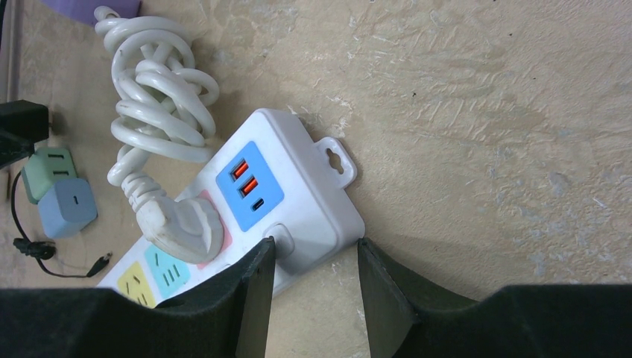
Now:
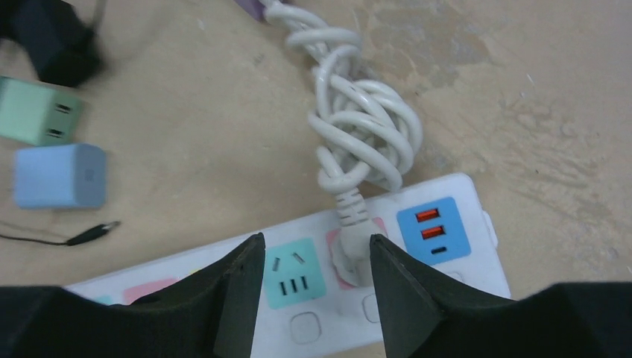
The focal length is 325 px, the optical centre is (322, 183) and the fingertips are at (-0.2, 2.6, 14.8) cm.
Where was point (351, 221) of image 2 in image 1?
[136, 207]
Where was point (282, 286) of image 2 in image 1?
[165, 277]
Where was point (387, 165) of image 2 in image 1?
[150, 144]
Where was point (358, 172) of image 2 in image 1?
[123, 160]
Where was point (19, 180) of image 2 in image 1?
[43, 221]
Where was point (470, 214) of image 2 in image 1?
[272, 152]
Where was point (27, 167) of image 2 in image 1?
[43, 210]
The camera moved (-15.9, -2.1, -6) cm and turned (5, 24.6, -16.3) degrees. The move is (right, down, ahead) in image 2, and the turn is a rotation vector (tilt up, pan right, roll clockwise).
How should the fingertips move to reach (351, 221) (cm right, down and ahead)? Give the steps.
Same point in image 1: (136, 207)
Lens distortion: small
Corrected for the turn = (136, 207) rotated by (-5, -24.6, 16.3) degrees = (-135, 148)
Shift in x = -135 - 351 = -486 px
Pixels from centre = -135 - 322 = -457 px
Depth = (focal length · move right - pixels from centre · move ahead) / shift = (325 · (-15.9) - (-457) · (-6)) / (-486) = (-5167.5 - 2742) / (-486) = -7909.5 / (-486) = 16.3 cm
Right of the camera = (x - centre x) · depth / focal length = (351 - 322) · 16.3 / 325 = 1.5 cm
Down from the camera = (y - centre y) · depth / focal length = (221 - 183) · 16.3 / 325 = 1.9 cm
Offset = (right, down, depth) - fingertips = (1.5, 1.9, 16.3) - (-0.2, 2.6, 14.8) = (1.7, -0.7, 1.5) cm
Between the fingers? no
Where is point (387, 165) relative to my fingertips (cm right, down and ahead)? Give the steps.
Same point in image 1: (150, 144)
Lens distortion: small
Corrected for the turn = (150, 144) rotated by (-5, -24.6, 16.3) degrees = (-67, 71)
Shift in x = -67 - 387 = -454 px
Pixels from centre = -67 - 322 = -389 px
Depth = (focal length · move right - pixels from centre · move ahead) / shift = (325 · (-15.9) - (-389) · (-6)) / (-454) = (-5167.5 - 2334) / (-454) = -7501.5 / (-454) = 16.5 cm
Right of the camera = (x - centre x) · depth / focal length = (387 - 322) · 16.5 / 325 = 3.3 cm
Down from the camera = (y - centre y) · depth / focal length = (165 - 183) · 16.5 / 325 = -0.9 cm
Offset = (right, down, depth) - fingertips = (3.3, -0.9, 16.5) - (-0.2, 2.6, 14.8) = (3.5, -3.5, 1.7) cm
Between the fingers? no
